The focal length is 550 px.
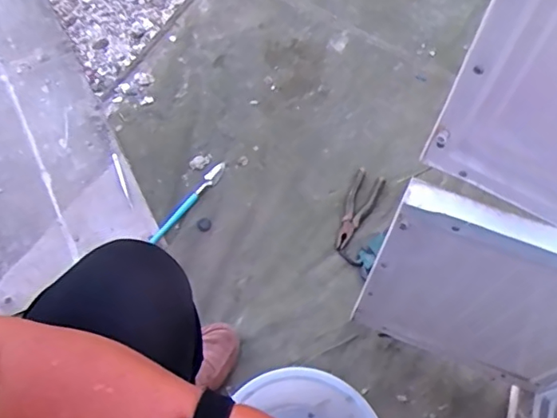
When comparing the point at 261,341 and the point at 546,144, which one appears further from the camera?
the point at 261,341

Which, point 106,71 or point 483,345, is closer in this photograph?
point 483,345

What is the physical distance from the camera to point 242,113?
3.778ft

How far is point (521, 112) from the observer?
434 millimetres

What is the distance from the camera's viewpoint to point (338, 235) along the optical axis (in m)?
0.998

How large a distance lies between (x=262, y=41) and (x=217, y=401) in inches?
38.71

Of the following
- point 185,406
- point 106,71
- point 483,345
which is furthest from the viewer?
point 106,71

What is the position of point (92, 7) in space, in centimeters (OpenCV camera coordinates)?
(-45.3, -49.2, 134.3)

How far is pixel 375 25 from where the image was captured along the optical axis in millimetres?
1259

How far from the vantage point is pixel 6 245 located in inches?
38.81

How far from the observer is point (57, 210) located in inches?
40.67

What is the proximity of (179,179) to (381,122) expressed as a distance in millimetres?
412

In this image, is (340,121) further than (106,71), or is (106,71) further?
(106,71)

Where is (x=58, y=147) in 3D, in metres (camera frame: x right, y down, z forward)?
(-0.438, -0.122, 1.097)

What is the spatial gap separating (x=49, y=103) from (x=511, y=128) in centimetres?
99.2

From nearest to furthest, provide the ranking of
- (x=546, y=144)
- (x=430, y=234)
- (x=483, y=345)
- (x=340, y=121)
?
(x=546, y=144) < (x=430, y=234) < (x=483, y=345) < (x=340, y=121)

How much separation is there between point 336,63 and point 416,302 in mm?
603

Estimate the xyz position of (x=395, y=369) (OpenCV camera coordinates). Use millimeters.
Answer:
(192, 264, 903)

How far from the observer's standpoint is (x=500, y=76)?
408 millimetres

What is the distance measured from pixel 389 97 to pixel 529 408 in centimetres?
62.2

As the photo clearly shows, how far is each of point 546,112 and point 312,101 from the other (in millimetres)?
743

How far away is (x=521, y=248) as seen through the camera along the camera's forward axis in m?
0.503

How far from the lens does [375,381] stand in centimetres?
89.1
